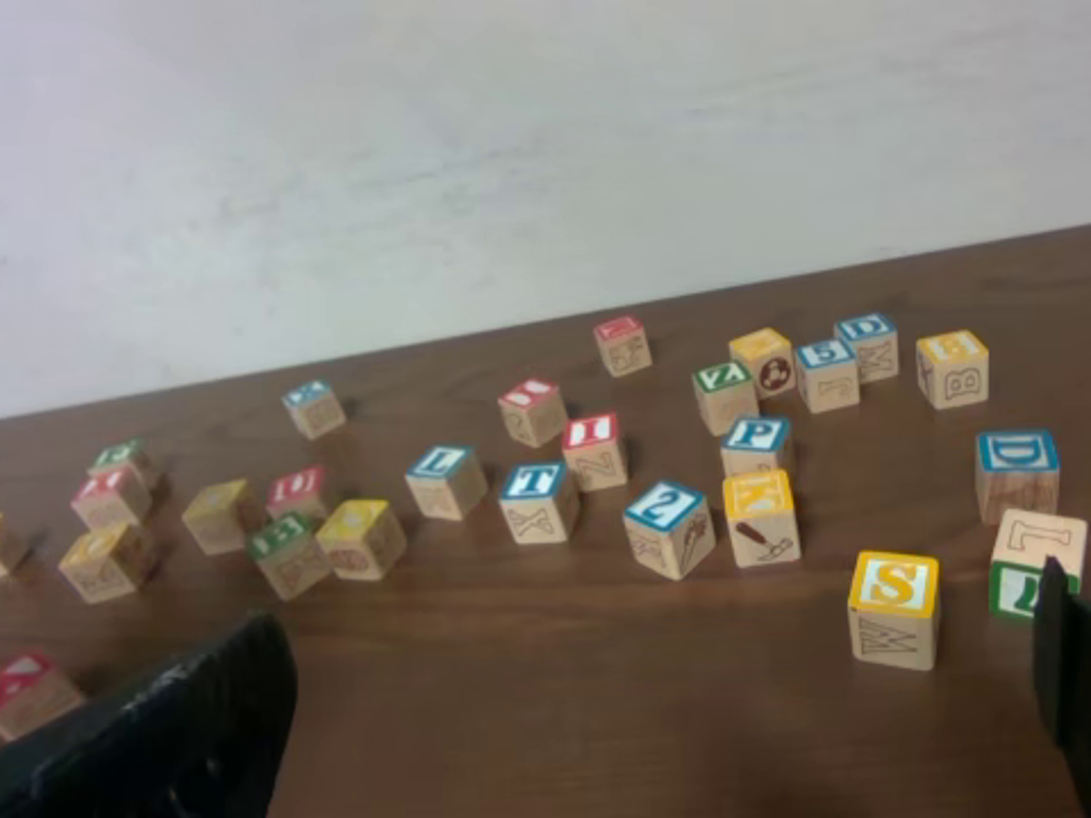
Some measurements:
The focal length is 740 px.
Measured side to side, is the block located at (896, 578) larger than 2cm? Return a boolean. True
The block located at (896, 578) or the red-faced cube located at (594, 451): which one is nearer the camera? block
If I drew a straight line from the red-faced cube located at (594, 451) to the block located at (896, 578), how long would it be? Give it in centimeters. Just the number. 18.1
